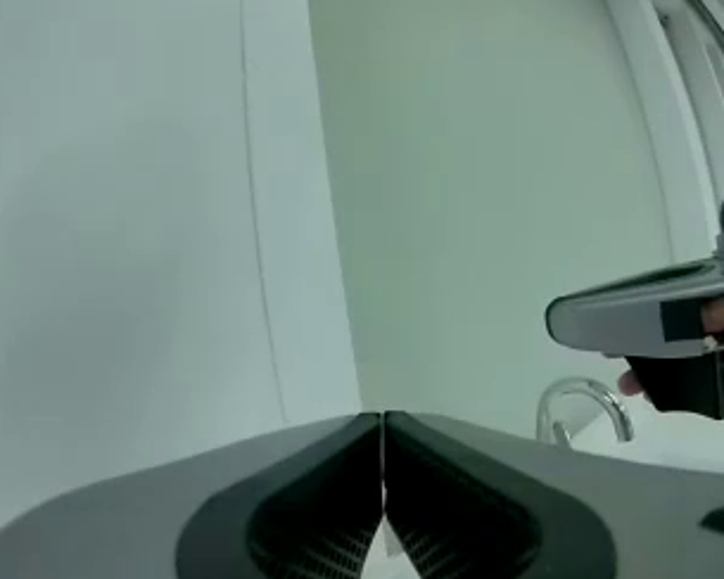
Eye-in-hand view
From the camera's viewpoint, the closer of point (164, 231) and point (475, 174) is point (164, 231).
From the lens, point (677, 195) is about one hundred nineteen centimetres away.
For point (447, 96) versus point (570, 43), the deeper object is point (570, 43).
